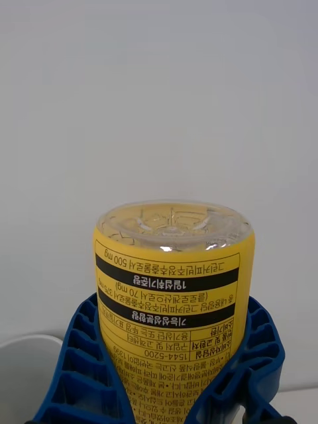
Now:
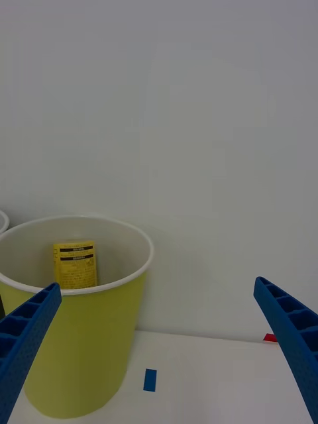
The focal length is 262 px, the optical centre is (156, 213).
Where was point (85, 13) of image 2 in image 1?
[77, 126]
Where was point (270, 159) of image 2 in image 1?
out of view
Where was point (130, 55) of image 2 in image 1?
[140, 153]
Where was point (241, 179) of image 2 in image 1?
[299, 234]
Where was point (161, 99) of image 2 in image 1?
[189, 185]
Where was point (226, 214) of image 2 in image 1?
[290, 270]
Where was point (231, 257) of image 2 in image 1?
[305, 305]
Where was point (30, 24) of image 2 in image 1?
[24, 158]
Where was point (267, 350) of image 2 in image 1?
out of view
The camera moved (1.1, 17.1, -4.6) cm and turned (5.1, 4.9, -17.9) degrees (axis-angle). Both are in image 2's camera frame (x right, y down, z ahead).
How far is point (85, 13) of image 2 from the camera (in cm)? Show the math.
In image 1: (77, 126)
Lens distortion: too large to triangulate
Depth: about 35.1 cm
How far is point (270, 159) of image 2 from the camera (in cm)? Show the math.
In image 1: out of view, so can't triangulate
Depth: about 40.4 cm
